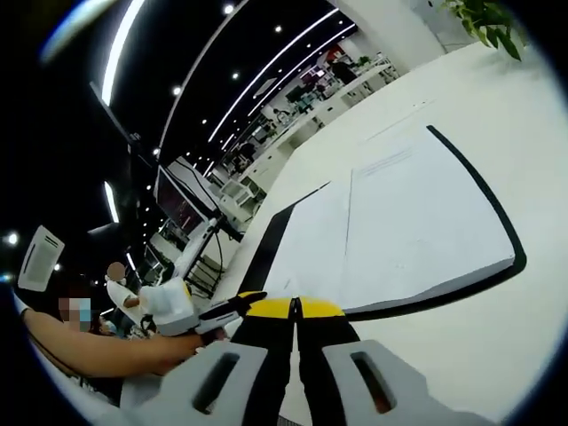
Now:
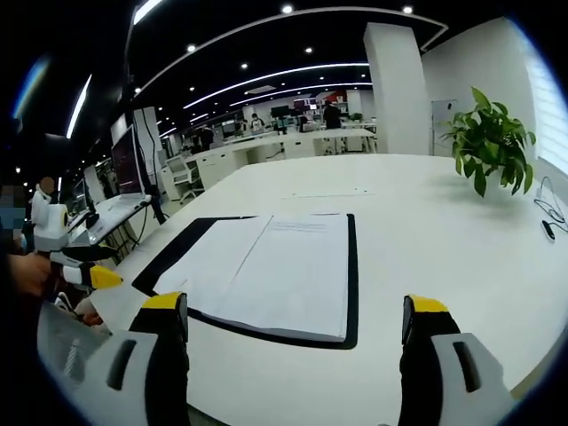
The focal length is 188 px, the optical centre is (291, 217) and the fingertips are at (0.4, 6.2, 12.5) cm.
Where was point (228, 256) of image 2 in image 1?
[326, 231]
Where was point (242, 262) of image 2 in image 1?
[346, 227]
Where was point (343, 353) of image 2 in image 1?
[522, 277]
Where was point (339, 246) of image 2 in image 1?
[442, 156]
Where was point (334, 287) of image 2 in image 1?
[469, 199]
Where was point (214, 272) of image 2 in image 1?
[318, 256]
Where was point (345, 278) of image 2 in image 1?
[473, 183]
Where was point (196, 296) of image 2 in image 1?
[309, 293]
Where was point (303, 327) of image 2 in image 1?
[463, 270]
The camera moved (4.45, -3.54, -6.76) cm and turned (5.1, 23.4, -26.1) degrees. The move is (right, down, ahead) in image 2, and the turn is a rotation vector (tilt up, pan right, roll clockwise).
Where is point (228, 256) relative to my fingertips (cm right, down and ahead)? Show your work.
In image 1: (326, 231)
Lens distortion: too large to triangulate
Estimated depth ≈ 35.5 cm
Right of the camera ≈ -12.6 cm
Down from the camera ≈ 7.9 cm
From the fingertips = (right, down, depth) - fingertips = (-12.6, 7.9, 35.5) - (0.4, 6.2, 12.5) = (-13.0, 1.7, 23.0) cm
Would the fingertips close on that exact spot? no
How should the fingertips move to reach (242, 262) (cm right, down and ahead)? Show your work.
In image 1: (346, 227)
Lens distortion: too large to triangulate
Estimated depth ≈ 33.3 cm
Right of the camera ≈ -9.1 cm
Down from the camera ≈ 8.3 cm
From the fingertips = (right, down, depth) - fingertips = (-9.1, 8.3, 33.3) - (0.4, 6.2, 12.5) = (-9.5, 2.1, 20.8) cm
Would the fingertips close on that exact spot? no
